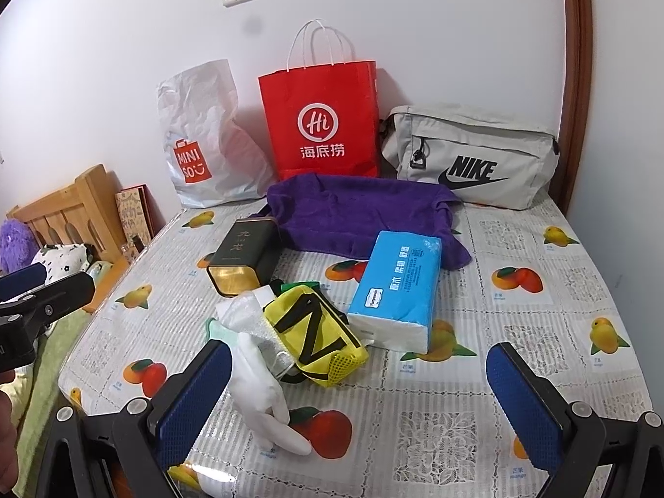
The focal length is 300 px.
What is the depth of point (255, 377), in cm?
25.3
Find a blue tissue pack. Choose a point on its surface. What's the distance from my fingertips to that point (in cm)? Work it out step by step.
Where the fingertips would meet: pixel (361, 339), depth ≈ 12.9 cm
Blue tissue pack: pixel (389, 313), depth ≈ 31.0 cm
Forward = object depth - fingertip depth = 31.0 - 12.9 = 18.1 cm
Right of the fingertips ≈ 3.1 cm
Down from the fingertips ≈ 2.3 cm
Distance = √(forward² + right² + down²) = √(18.1² + 3.1² + 2.3²) = 18.5 cm
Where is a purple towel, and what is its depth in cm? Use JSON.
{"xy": [327, 214], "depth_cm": 57.1}
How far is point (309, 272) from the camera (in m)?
0.454
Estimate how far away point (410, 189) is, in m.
0.590
